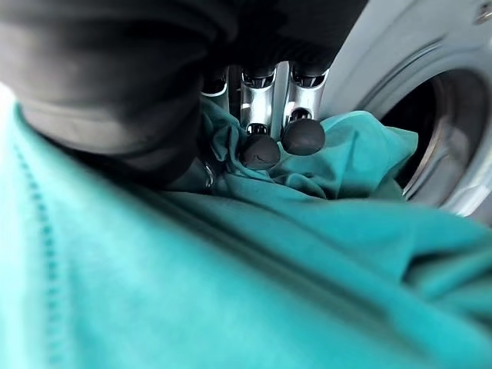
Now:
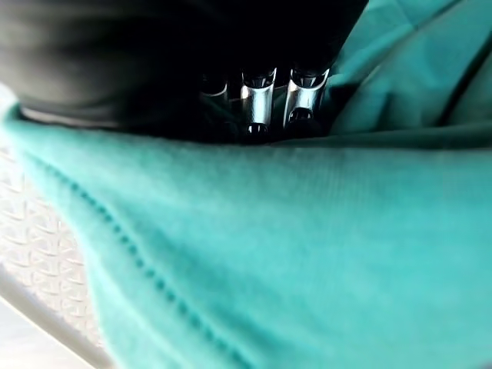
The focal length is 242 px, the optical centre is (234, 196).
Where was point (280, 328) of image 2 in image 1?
out of view
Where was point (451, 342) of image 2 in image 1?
out of view
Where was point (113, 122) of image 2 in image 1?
on the gripper
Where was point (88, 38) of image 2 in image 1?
on the gripper
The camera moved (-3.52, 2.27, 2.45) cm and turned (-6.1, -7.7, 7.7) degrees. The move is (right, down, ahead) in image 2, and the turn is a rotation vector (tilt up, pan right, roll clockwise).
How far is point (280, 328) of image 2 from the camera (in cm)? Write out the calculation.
Same point in image 1: out of view, so can't triangulate
Depth by eye ≈ 6.7 cm
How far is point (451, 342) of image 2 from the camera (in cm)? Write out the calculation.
Same point in image 1: out of view, so can't triangulate
Depth by eye ≈ 6.3 cm
